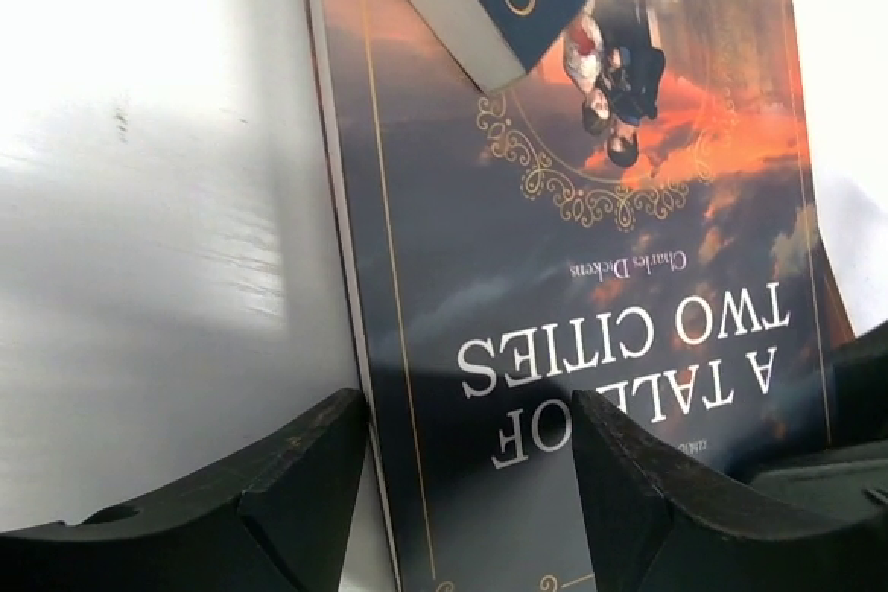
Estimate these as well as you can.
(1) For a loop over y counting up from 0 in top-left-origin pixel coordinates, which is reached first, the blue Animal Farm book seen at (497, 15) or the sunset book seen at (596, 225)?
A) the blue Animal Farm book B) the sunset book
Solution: A
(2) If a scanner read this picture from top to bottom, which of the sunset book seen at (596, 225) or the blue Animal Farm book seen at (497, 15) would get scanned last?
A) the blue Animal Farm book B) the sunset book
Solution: B
